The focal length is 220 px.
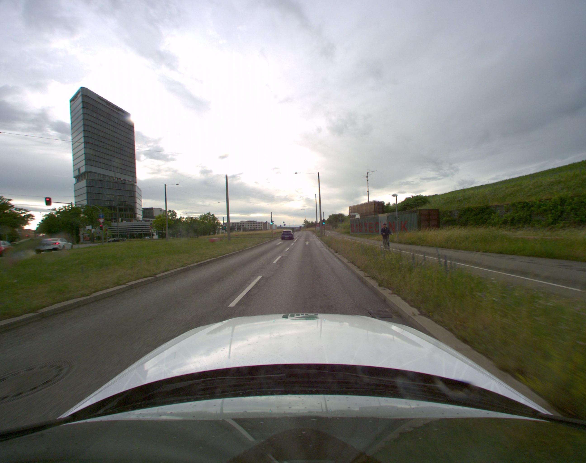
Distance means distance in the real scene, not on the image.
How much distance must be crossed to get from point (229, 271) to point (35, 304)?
4.73m

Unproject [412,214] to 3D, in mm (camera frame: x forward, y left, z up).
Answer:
(25696, -13571, 1840)

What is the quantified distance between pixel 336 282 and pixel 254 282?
2381 mm

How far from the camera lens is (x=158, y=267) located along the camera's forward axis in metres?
8.16

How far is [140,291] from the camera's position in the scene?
18.2 feet

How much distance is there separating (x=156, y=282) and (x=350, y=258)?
25.1 feet

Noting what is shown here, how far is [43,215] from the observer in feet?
215

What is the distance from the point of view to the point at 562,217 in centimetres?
1565

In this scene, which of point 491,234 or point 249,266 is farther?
point 491,234

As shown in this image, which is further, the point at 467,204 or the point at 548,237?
the point at 467,204

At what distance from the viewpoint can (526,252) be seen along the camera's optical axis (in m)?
9.60

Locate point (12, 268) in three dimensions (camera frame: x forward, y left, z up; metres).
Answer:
(7.61, 9.87, -1.31)

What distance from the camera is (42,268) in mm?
7332

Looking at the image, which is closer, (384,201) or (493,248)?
(493,248)

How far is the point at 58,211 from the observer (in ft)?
226

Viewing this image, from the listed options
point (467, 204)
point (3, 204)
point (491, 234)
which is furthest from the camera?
point (3, 204)

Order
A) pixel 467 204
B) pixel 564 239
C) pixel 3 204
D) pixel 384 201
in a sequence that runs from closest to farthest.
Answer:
1. pixel 564 239
2. pixel 467 204
3. pixel 384 201
4. pixel 3 204

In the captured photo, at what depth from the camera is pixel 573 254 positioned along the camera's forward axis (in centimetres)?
840

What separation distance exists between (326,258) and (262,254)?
424cm

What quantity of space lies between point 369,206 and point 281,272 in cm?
3070

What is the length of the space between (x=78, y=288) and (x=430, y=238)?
18.2 m

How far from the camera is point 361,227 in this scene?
125 feet

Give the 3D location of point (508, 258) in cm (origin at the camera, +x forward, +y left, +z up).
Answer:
(905, -871, -117)
